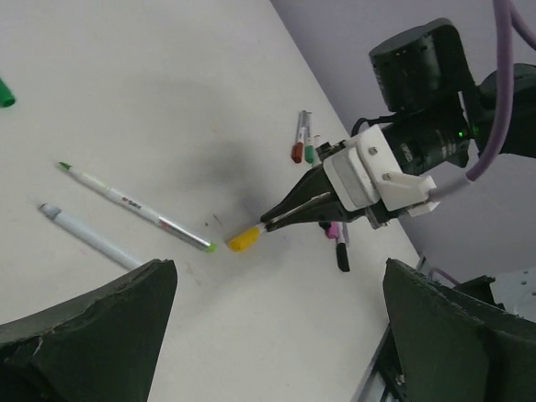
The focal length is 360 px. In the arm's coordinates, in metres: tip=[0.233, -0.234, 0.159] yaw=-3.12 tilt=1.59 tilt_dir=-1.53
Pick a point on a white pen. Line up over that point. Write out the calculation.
White pen: at (112, 193)
Going straight down, the gripper lands at: (118, 356)
Error right in the image ~ -0.044 m
Error up in the image ~ 0.109 m
Image right, in the arm's axes = (cos(yaw), sin(yaw)) = (cos(-3.12), sin(-3.12)) = (-1.000, -0.022)
Image up, in the arm's axes = (-sin(yaw), cos(yaw)) = (0.022, -1.000)
Move = error right * image right + error up * image up = -0.044 * (-1.000, -0.022) + 0.109 * (0.022, -1.000) = (0.046, -0.108) m
Goal = tip + move = (0.233, -0.234) + (0.046, -0.108) = (0.279, -0.342) m
Length of the move = sqrt(0.046**2 + (-0.108)**2) = 0.117 m
Lined up already (within 0.02 m)? 0.117 >= 0.02, so no
